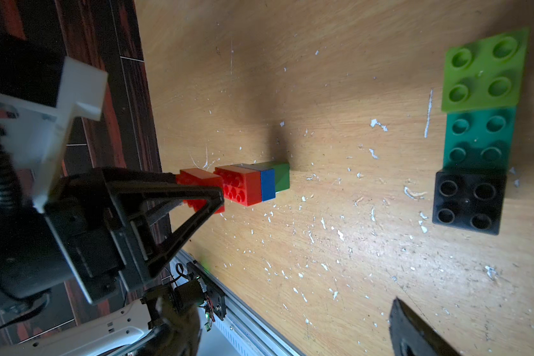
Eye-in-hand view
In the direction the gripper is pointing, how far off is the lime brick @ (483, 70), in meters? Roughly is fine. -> 0.06 m
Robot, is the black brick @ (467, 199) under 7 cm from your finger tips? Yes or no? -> no
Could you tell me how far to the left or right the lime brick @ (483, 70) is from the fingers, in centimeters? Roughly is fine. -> 10 cm to the right
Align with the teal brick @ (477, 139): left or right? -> right
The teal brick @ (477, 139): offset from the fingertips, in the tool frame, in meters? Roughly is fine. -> 0.11 m to the right, then 0.06 m up, then 0.06 m forward
